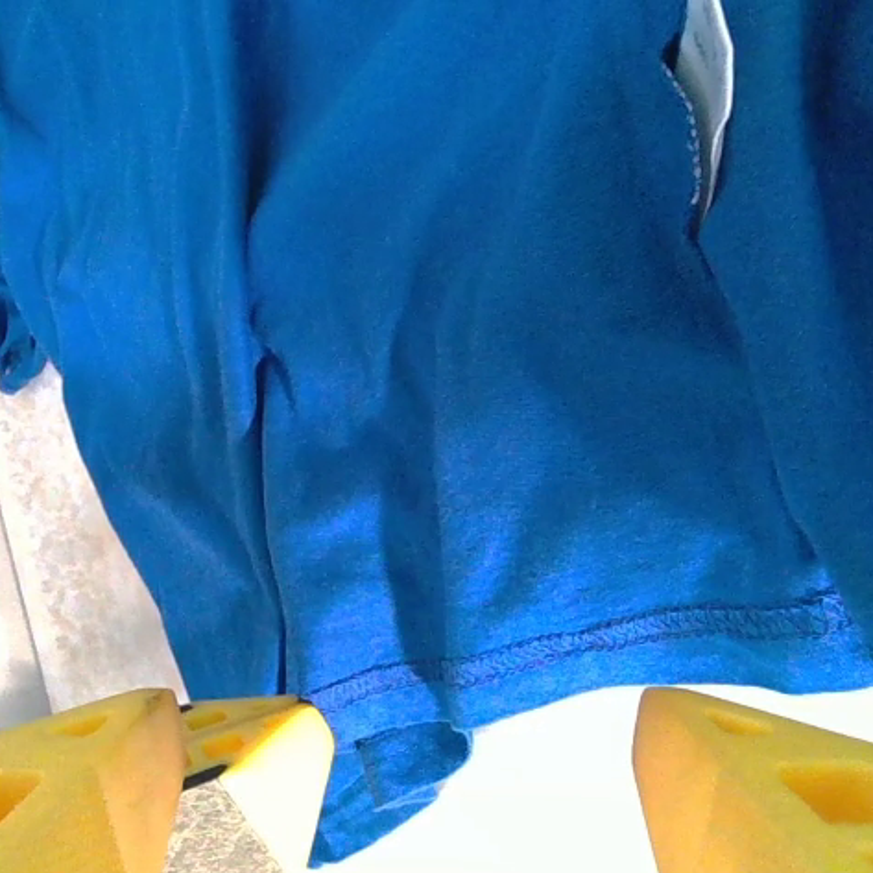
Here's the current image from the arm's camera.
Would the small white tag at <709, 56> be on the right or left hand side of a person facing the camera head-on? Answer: Left.
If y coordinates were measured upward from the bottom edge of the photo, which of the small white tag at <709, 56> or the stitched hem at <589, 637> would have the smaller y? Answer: The stitched hem.
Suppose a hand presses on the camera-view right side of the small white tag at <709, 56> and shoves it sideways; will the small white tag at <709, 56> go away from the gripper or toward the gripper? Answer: Toward the gripper.
